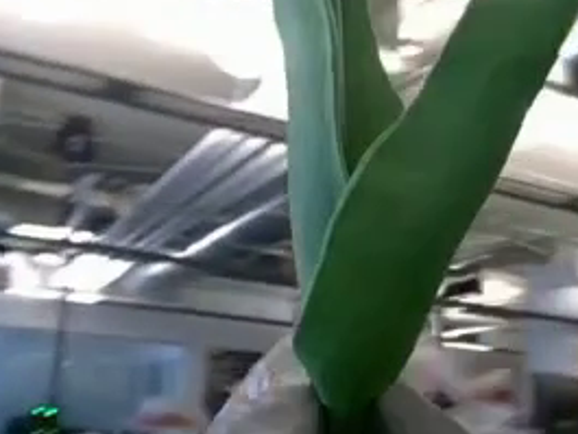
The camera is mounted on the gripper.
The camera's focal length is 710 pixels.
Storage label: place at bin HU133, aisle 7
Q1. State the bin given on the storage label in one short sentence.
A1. The bin on the label is HU133.

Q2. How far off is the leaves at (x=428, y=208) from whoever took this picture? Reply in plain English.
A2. Maybe 0.09 meters.

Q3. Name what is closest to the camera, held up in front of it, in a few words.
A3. Broad green leaves, possibly artificial

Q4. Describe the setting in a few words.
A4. Indoors, under exposed ceiling pipes or ducts

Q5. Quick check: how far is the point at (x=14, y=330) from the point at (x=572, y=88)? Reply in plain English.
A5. approx 3.08 meters

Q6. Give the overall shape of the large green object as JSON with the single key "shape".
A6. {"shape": "V-shaped"}

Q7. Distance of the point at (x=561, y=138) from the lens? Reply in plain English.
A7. Depth: 3.96 meters.

